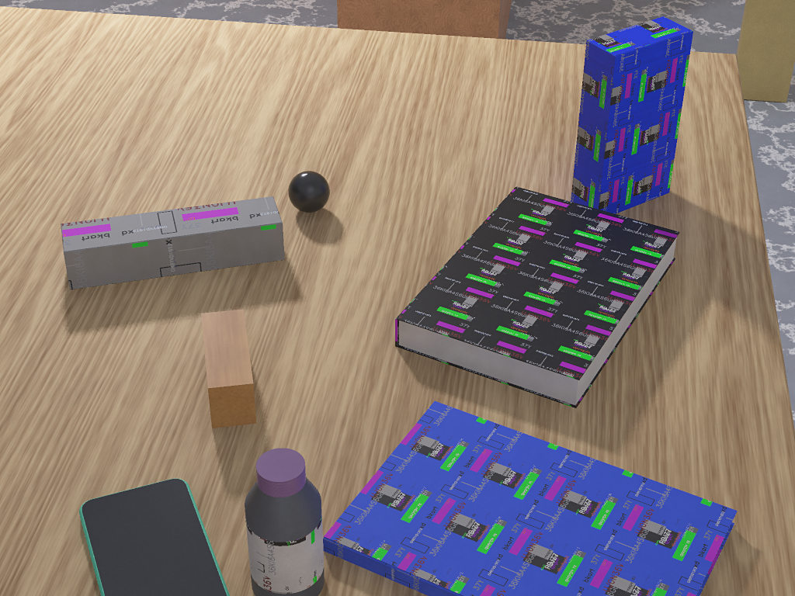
Find the depth of the spot at (33, 137).

134.0 cm

Would you say the book near (523, 519) or the ball near (309, 192) is farther from the camera?

the ball

Does the block near (228, 369) appear closer to the camera than the box near (630, 115) in this picture? True or false?

true

From the camera, how far is the spot at (595, 124)?

117.4 cm

